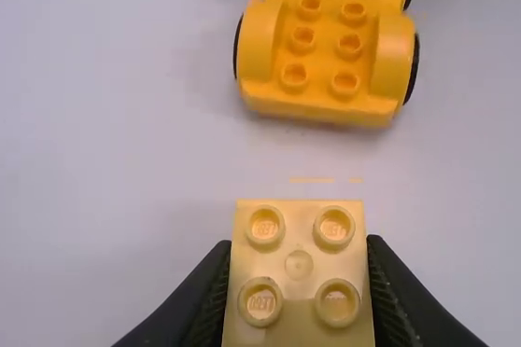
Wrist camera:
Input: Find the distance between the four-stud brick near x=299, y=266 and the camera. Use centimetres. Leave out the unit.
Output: 8.5
